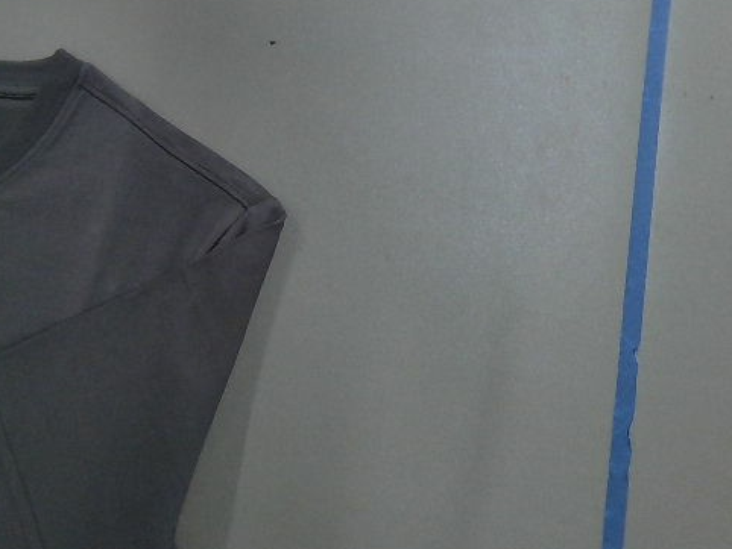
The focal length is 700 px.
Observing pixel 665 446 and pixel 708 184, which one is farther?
pixel 708 184

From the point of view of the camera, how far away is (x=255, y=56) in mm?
403

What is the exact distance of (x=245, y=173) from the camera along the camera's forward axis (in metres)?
0.385

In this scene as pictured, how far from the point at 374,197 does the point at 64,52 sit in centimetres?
19.9

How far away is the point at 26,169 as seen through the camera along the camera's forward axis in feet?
1.261

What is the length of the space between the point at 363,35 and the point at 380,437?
0.743 feet

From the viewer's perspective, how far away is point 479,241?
1.236ft

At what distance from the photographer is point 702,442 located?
0.352m

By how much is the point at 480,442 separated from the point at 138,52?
11.39 inches

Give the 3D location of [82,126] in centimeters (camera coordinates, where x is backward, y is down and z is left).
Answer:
(-39.0, -8.4, 16.1)

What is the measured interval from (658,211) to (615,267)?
3.9 centimetres

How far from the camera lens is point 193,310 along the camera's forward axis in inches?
14.39

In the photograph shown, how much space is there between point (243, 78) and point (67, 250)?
0.454 feet

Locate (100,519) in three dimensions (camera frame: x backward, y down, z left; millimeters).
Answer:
(-339, 121, 131)

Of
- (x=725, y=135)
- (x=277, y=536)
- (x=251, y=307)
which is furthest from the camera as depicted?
(x=725, y=135)

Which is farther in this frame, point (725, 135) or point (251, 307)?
point (725, 135)

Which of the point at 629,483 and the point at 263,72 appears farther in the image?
the point at 263,72

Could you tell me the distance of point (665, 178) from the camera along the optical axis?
386 mm

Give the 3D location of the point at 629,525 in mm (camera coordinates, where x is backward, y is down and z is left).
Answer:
(-342, 120, -125)

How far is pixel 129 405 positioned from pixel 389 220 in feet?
0.547

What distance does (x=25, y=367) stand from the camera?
0.357 metres

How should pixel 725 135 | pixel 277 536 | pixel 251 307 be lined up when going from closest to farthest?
pixel 277 536 < pixel 251 307 < pixel 725 135

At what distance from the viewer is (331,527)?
0.341 m
